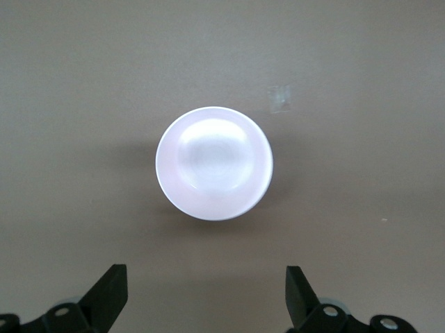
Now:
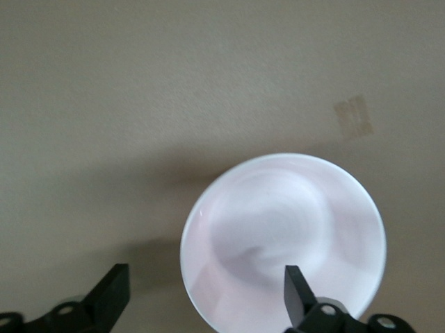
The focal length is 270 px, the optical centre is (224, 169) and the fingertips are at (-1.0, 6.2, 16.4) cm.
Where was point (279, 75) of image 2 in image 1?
[237, 62]
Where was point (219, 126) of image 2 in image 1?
[195, 87]
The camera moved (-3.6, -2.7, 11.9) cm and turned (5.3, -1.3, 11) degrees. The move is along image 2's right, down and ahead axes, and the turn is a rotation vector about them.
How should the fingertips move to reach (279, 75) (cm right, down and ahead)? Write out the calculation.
In image 1: (237, 62)
Lens distortion: small
Corrected for the turn = (237, 62) rotated by (-5.3, 1.3, -11) degrees = (225, 89)
Disparity in x = 225 - 279 = -54 px
Pixels from centre = 225 - 224 = 1 px
Depth = (focal length * move right - pixels from centre * move ahead) / disparity = (270 * (-3.6) - 1 * 11.9) / (-54) = (-972 - 11.9) / (-54) = -983.9 / (-54) = 18.2 cm
Right of the camera = (x - centre x) * depth / focal length = (279 - 224) * 18.2 / 270 = 3.7 cm
Down from the camera = (y - centre y) * depth / focal length = (75 - 169) * 18.2 / 270 = -6.3 cm
From the fingertips = (right, down, depth) - fingertips = (3.7, -6.3, 18.2) - (-1.0, 6.2, 16.4) = (4.7, -12.5, 1.8) cm
Is that point where the fingertips would close? no
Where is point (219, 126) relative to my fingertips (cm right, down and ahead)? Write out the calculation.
In image 1: (195, 87)
Lens distortion: small
Corrected for the turn = (195, 87) rotated by (-5.3, 1.3, -11) degrees = (189, 120)
Disparity in x = 189 - 219 = -30 px
Pixels from centre = 189 - 224 = -35 px
Depth = (focal length * move right - pixels from centre * move ahead) / disparity = (270 * (-3.6) - (-35) * 11.9) / (-30) = (-972 - (-416.5)) / (-30) = -555.5 / (-30) = 18.5 cm
Right of the camera = (x - centre x) * depth / focal length = (219 - 224) * 18.5 / 270 = -0.3 cm
Down from the camera = (y - centre y) * depth / focal length = (126 - 169) * 18.5 / 270 = -2.9 cm
From the fingertips = (right, down, depth) - fingertips = (-0.3, -2.9, 18.5) - (-1.0, 6.2, 16.4) = (0.7, -9.1, 2.1) cm
Is that point where the fingertips would close? no
